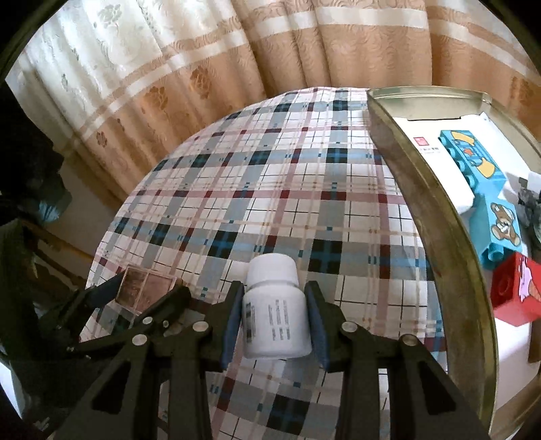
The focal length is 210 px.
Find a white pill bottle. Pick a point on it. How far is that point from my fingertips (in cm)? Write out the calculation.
Where the fingertips would meet: at (274, 290), depth ~ 12.9 cm
White pill bottle: at (275, 312), depth ~ 9.0 cm
Forward = object depth - fingertip depth = 9.0 - 12.9 = -3.9 cm
Right of the fingertips ~ 0.0 cm
Down from the fingertips ~ 0.0 cm
Distance = sqrt(forward**2 + right**2 + down**2) = sqrt((-3.9)**2 + 0.0**2 + 0.0**2) = 3.9 cm
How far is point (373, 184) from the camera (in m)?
0.157
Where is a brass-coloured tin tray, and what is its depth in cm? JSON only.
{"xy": [412, 174], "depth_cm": 11.4}
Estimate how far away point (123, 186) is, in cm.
77.5
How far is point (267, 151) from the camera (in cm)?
21.8
